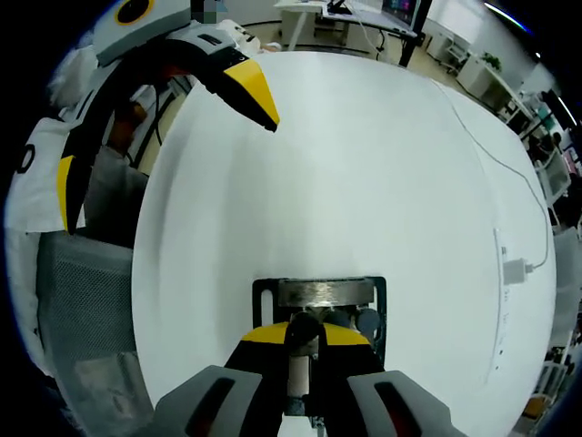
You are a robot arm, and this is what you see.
1. Does the round grey cap at <368, 320> fall at a range of less than 9.9 inches from the camera?
yes
2. Range to the vise at <318, 291>? (in inches)
5.7 inches
3. For this image, determine the depth of the white counter at <364, 164>. (in inches)
8.8 inches
4. depth of the spot at <166, 367>
(in inches)
6.1 inches
5. Quick one: the dark rubber stopper at <302, 324> or the spot at <347, 84>, which is farther out from the camera?
the spot at <347, 84>
